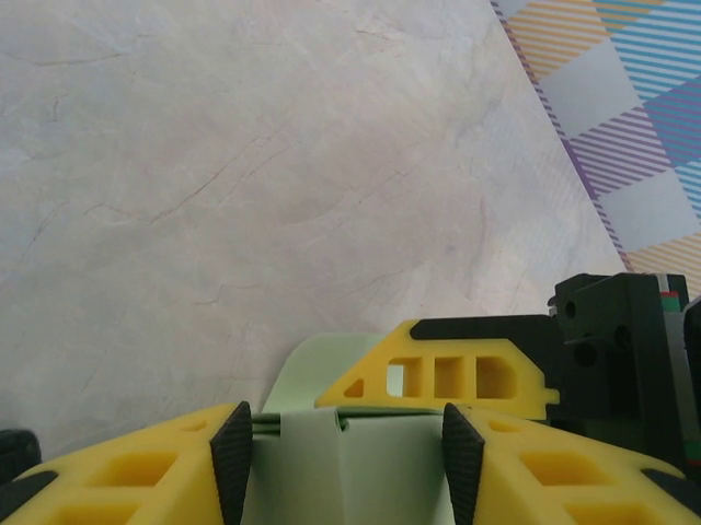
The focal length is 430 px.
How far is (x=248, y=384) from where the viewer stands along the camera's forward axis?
0.175 metres

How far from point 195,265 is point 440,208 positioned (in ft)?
0.607

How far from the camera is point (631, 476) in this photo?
0.061 metres

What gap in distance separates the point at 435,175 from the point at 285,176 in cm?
13.2

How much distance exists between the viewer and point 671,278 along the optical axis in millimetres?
115

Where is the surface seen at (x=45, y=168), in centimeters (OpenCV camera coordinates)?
(-10.5, -3.3, 15.0)

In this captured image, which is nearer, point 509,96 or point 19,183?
point 19,183

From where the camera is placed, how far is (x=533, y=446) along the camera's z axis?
0.071 m

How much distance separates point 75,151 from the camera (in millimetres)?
158

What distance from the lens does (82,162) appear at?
158 mm

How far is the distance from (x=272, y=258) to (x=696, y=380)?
0.157 m

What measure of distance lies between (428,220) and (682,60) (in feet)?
1.362

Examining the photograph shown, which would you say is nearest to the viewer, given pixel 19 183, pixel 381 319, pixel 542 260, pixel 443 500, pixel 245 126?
pixel 443 500

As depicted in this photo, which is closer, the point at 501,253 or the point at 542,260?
the point at 501,253

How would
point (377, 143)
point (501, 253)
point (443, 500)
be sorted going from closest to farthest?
point (443, 500), point (377, 143), point (501, 253)

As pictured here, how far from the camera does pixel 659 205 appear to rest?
53.9 cm

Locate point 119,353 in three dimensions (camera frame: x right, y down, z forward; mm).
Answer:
(-78, 31, 148)

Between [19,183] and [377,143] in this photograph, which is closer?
[19,183]

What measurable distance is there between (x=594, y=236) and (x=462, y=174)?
9.75 inches

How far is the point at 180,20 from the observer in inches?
8.07

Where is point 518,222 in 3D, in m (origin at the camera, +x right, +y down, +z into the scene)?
(0.152, -0.036, 0.373)

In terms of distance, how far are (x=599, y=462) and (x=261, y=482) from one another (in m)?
0.070

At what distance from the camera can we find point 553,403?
0.105 meters
